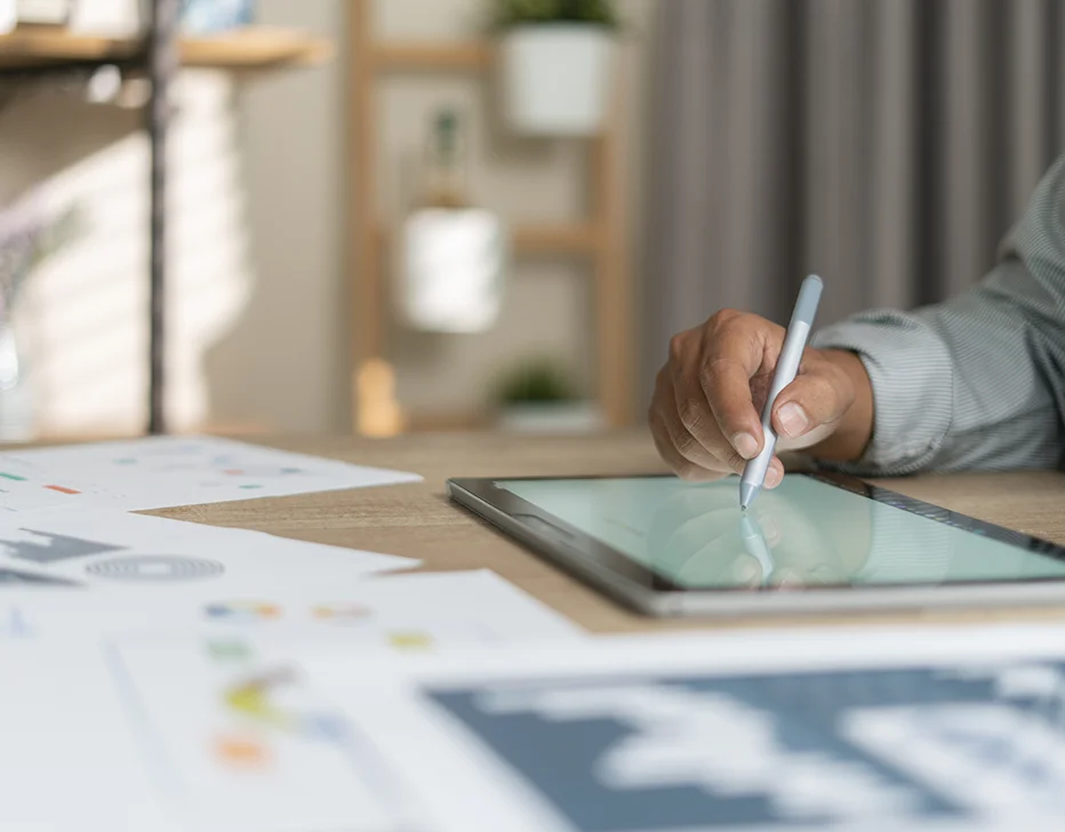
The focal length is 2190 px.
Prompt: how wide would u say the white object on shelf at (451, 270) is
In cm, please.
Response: approximately 11.4cm

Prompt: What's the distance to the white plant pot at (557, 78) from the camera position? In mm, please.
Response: approximately 2409mm

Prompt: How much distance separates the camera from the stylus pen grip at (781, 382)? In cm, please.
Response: approximately 118.9cm

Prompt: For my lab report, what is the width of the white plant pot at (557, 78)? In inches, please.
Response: approximately 5.1in

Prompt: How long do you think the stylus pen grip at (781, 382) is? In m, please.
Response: approximately 0.132m

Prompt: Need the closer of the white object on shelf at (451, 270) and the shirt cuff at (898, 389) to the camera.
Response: the shirt cuff

